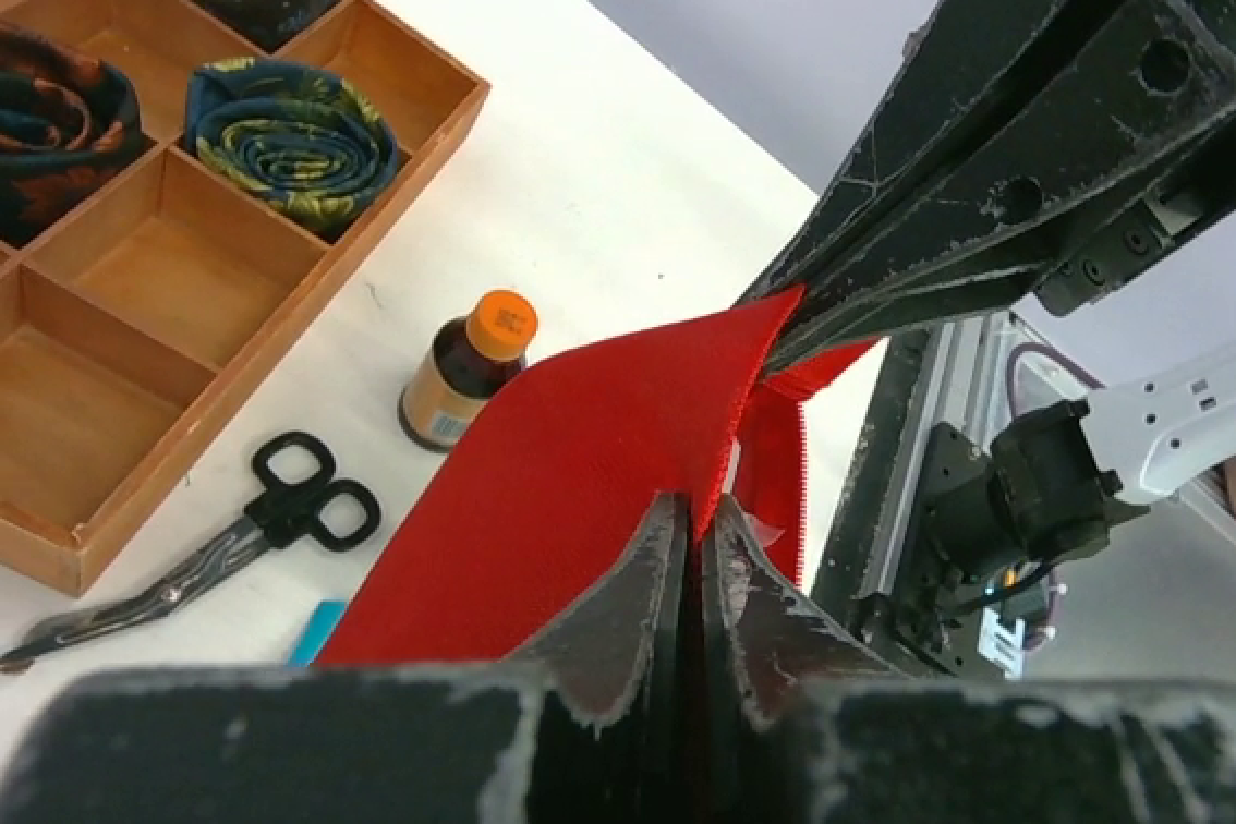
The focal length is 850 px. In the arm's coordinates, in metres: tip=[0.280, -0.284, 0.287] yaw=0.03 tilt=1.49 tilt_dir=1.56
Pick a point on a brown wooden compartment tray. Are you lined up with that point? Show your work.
Brown wooden compartment tray: pixel (94, 308)
Going straight down, the gripper lands at: (693, 509)
Offset right in the picture ≈ -0.149 m
Offset up in the picture ≈ 0.152 m
Picture right, in the arm's axes = (cos(yaw), sin(yaw)) = (cos(0.03), sin(0.03)) = (1.000, 0.030)
Picture up, in the arm's axes = (-sin(yaw), cos(yaw)) = (-0.030, 1.000)
Move = offset right × picture right + offset up × picture up = -0.149 × (1.000, 0.030) + 0.152 × (-0.030, 1.000) = (-0.154, 0.148) m
Goal = tip + move = (0.280, -0.284) + (-0.154, 0.148) = (0.126, -0.136) m
Length of the move = √((-0.154)² + 0.148²) = 0.214 m
Lined up (within 0.02 m)? 0.214 ≥ 0.02, so no
